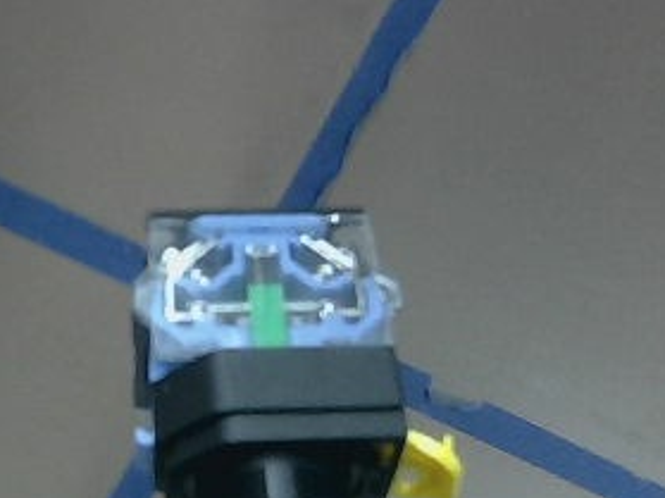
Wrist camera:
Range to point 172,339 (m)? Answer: ~0.150 meters.
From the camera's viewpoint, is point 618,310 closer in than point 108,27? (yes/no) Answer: No.
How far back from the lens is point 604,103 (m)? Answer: ~0.275 meters.
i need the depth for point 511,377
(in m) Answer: ~0.291 meters.
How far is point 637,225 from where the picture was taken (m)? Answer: ~0.288 meters.
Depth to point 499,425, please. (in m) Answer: ~0.294 meters.
